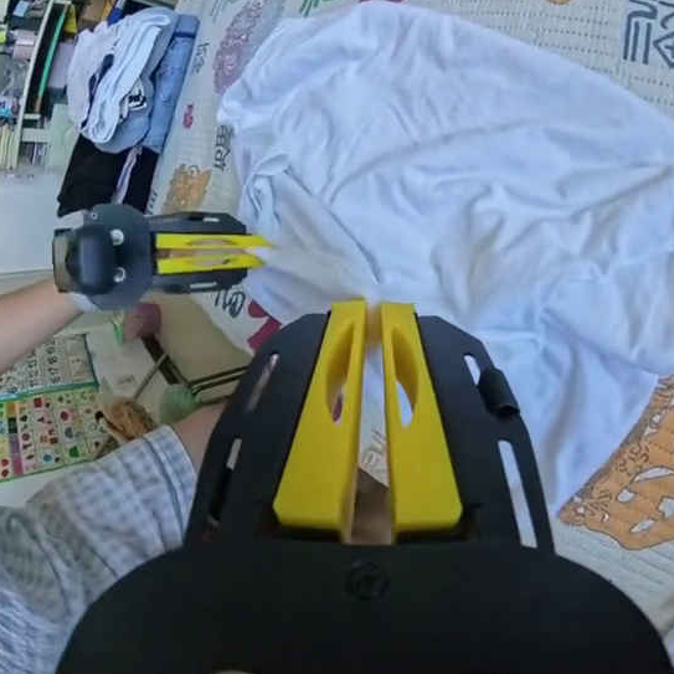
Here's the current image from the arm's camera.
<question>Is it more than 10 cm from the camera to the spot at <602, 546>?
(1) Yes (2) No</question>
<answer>1</answer>
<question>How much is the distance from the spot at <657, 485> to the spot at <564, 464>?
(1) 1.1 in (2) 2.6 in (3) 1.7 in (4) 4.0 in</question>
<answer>2</answer>
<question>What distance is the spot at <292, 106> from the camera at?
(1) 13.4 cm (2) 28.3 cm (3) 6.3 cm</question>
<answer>2</answer>
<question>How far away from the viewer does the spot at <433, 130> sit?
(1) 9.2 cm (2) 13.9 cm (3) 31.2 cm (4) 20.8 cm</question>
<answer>4</answer>
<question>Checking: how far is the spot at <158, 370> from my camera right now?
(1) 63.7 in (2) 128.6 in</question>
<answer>1</answer>
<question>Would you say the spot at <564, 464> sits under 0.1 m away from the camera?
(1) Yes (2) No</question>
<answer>2</answer>
